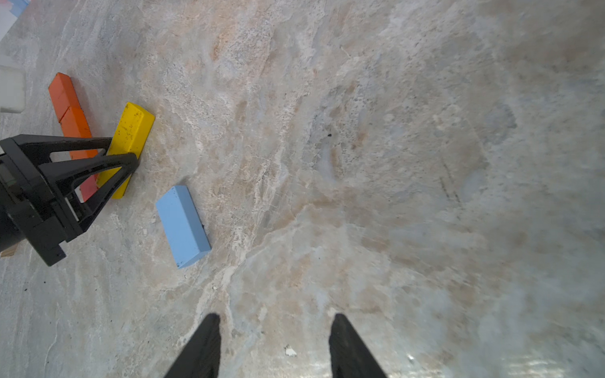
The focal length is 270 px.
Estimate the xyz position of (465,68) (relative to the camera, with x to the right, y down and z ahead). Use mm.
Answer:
(93, -66, 161)

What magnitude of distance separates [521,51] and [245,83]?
0.588ft

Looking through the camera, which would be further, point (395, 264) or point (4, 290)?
point (4, 290)

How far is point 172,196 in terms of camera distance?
8.86 inches

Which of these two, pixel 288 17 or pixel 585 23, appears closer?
pixel 585 23

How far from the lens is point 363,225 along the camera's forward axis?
17.9cm

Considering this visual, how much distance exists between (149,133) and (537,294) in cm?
31.5

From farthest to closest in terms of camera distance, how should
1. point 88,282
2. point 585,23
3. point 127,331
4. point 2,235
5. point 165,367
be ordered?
point 88,282 > point 127,331 > point 165,367 > point 2,235 > point 585,23

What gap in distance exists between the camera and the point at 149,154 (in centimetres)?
26.1

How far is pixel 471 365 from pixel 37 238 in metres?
0.294

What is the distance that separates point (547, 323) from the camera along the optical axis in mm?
145

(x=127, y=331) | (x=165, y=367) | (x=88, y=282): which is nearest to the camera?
(x=165, y=367)

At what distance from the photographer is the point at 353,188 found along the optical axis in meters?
0.182

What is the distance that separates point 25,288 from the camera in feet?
1.135

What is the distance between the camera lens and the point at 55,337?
311 millimetres

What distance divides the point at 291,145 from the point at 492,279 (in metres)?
0.140

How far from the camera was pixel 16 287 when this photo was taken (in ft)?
1.175

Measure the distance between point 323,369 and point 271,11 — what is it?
252 mm

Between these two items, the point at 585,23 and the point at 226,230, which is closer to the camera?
the point at 585,23

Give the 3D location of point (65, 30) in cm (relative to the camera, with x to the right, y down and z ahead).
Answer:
(-33.7, -21.0, 34.1)

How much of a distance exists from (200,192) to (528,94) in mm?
230

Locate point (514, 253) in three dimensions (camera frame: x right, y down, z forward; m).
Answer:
(0.108, 0.030, 0.150)

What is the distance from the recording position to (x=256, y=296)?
0.677 feet
